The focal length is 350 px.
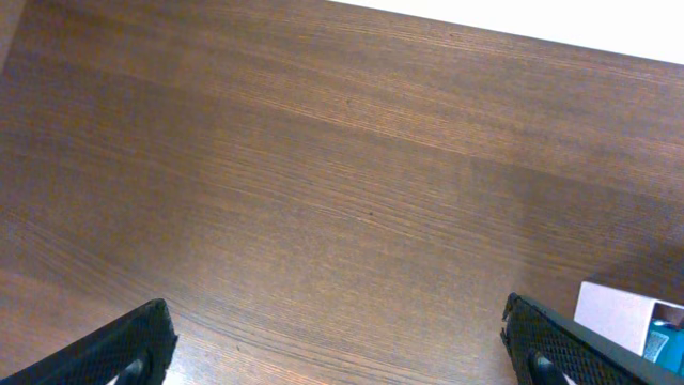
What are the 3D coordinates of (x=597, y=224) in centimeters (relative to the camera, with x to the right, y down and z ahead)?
(26.9, 3.2, 36.3)

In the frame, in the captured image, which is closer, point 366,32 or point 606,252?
point 606,252

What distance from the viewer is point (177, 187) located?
423 mm

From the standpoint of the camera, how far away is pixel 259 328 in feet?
1.28

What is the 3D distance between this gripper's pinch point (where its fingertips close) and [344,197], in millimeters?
304

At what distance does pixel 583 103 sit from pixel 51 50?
674 millimetres

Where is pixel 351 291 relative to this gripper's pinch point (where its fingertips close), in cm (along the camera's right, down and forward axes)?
(1.0, 7.5, 28.9)

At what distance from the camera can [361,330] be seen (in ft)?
1.24

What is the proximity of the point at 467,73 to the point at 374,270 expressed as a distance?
0.814 ft

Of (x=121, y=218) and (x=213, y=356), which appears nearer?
(x=213, y=356)

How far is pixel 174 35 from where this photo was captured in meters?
0.45

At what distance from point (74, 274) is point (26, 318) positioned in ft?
0.27

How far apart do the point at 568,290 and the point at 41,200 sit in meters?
0.64

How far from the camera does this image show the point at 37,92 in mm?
462

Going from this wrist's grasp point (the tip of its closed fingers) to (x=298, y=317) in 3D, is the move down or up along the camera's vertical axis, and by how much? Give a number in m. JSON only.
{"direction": "down", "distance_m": 0.105}

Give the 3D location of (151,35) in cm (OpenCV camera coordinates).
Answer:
(-25.3, -20.7, 45.2)

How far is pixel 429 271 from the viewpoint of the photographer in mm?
378

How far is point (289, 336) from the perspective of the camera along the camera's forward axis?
0.39m

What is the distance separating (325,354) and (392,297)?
0.10 metres

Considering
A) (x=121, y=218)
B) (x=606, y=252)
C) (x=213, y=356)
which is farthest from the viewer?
(x=121, y=218)

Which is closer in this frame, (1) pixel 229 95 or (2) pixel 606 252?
(2) pixel 606 252

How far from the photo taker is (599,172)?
0.37 metres

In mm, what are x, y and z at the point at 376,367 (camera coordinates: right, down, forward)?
(36, 187, 372)

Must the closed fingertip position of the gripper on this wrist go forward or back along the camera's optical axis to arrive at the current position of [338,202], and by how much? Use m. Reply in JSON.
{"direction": "forward", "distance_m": 0.303}

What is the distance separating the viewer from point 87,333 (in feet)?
1.36

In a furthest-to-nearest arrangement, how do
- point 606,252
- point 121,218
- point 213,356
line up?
point 121,218, point 213,356, point 606,252

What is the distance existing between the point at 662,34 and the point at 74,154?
27.06 inches
